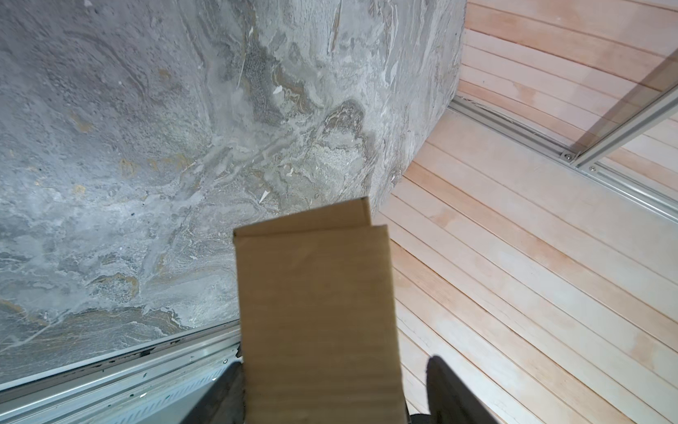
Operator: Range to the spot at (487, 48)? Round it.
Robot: 25 in
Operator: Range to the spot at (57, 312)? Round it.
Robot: 9 in
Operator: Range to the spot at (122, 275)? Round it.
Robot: 10 in
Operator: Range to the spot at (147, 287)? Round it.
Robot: 12 in
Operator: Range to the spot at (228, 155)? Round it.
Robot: 11 in
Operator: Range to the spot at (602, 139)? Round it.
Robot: 24 in
